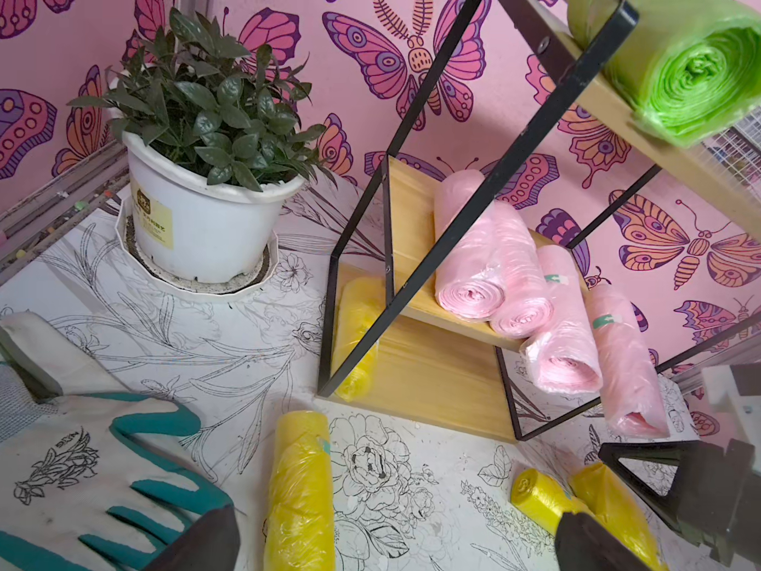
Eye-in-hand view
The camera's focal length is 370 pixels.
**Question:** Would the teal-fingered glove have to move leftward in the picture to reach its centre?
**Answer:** No.

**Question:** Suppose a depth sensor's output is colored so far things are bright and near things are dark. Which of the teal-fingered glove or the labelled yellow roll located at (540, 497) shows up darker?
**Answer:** The teal-fingered glove.

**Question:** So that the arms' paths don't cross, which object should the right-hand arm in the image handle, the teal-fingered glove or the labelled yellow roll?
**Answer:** The labelled yellow roll.

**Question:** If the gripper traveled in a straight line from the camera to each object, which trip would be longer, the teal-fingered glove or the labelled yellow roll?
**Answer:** The labelled yellow roll.

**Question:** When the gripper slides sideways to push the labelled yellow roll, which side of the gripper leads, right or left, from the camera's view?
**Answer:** Right.

